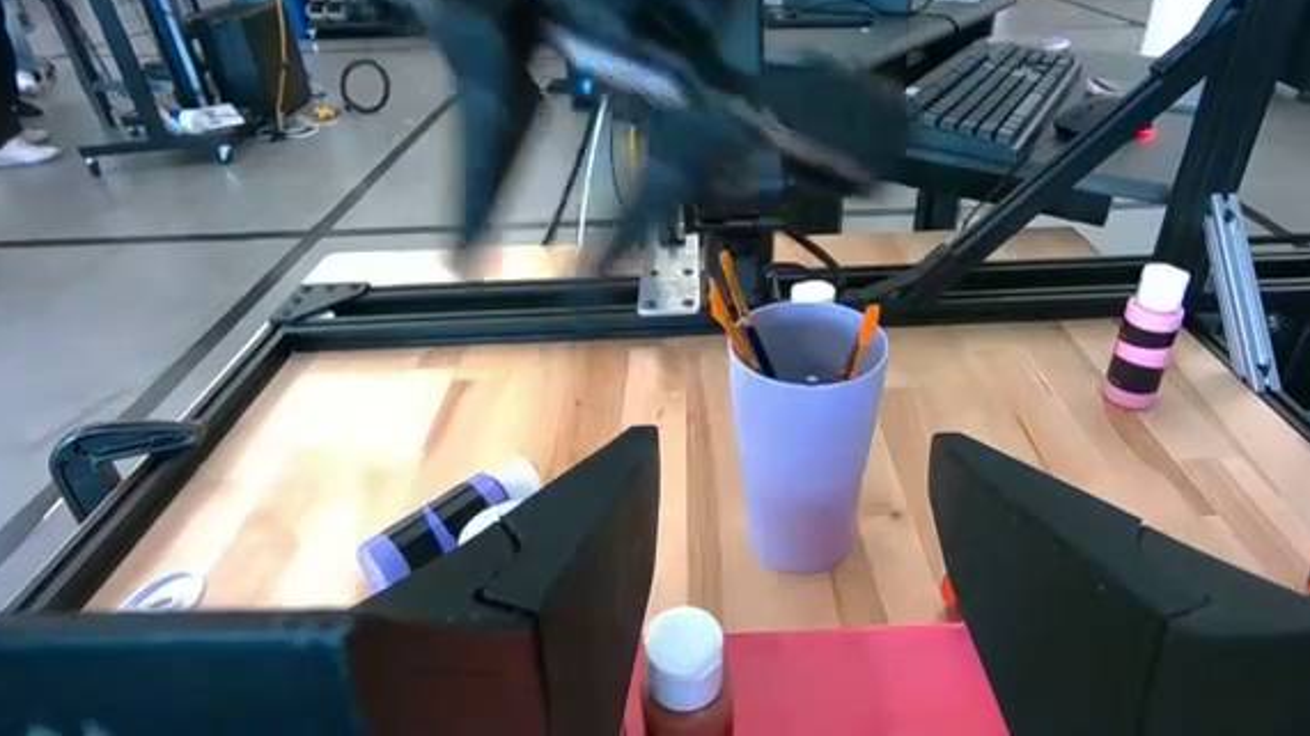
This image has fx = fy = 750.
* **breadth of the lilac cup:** 6.4 cm
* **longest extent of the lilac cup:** 14.5 cm
